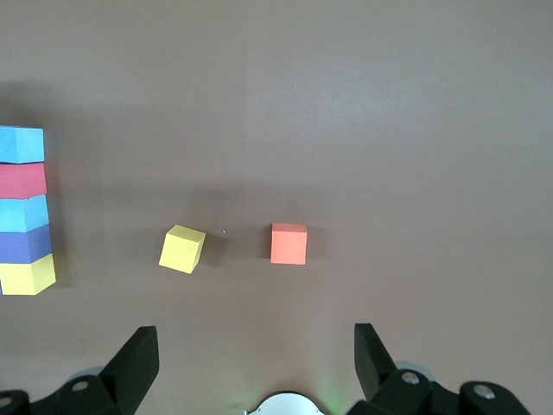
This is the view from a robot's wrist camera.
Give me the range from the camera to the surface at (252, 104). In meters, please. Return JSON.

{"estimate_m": 0.596}

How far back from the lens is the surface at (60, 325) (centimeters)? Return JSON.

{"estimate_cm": 69.4}

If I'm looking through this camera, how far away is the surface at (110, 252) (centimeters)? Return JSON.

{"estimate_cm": 65.9}

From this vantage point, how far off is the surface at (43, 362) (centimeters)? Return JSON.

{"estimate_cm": 71.3}

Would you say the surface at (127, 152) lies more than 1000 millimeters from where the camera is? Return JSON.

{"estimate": false}

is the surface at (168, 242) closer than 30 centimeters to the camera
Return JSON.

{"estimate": false}

